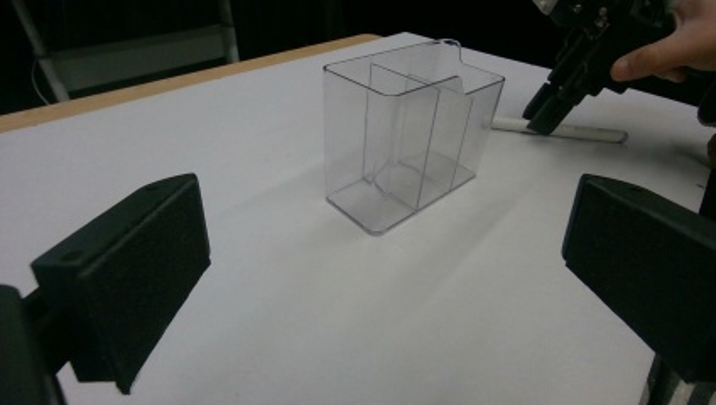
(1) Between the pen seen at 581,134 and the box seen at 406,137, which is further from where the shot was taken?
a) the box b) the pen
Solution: b)
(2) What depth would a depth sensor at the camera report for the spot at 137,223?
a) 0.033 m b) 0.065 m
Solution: b)
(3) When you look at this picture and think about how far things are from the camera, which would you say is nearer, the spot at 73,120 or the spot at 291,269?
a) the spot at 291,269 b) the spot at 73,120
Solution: a)
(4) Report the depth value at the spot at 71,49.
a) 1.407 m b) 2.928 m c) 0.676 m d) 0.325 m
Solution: a)
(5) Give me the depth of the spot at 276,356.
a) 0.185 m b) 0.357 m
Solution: a)
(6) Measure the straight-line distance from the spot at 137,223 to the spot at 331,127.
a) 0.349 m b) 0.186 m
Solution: b)
